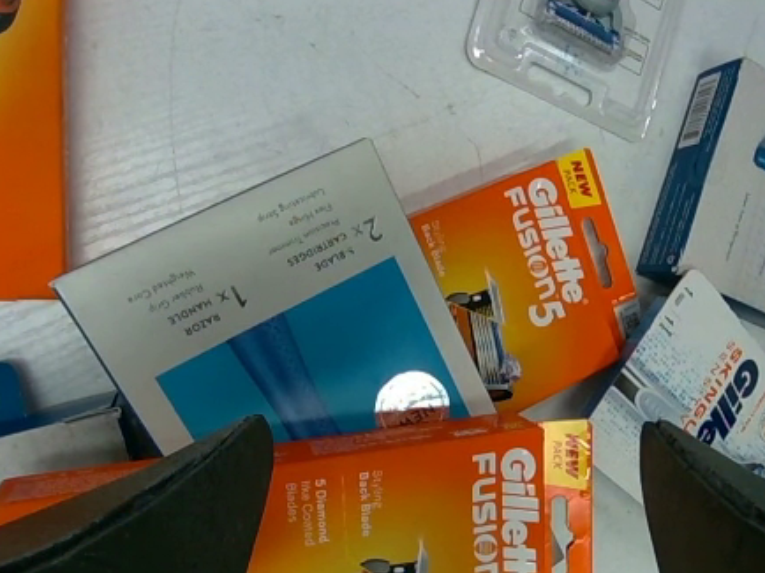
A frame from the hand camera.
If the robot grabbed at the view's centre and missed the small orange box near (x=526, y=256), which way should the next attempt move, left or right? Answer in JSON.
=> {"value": "right"}
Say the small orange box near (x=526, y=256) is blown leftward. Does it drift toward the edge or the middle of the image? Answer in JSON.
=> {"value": "the middle"}
